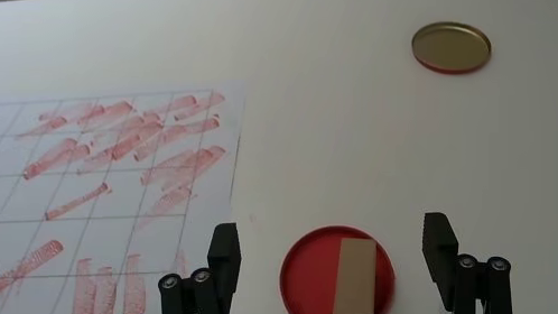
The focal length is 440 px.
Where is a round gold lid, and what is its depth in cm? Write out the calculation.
Location: (448, 47)
Endpoints: (412, 48), (491, 48)
Size in the image = 491 − 412 = 79 px
True size ≈ 6.7 cm
Depth = focal length × true size ÷ size in the image = 440 × 6.7 ÷ 79 = 37.3 cm
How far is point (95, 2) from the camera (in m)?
0.47
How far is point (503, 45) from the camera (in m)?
0.39
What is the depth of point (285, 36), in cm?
40.9
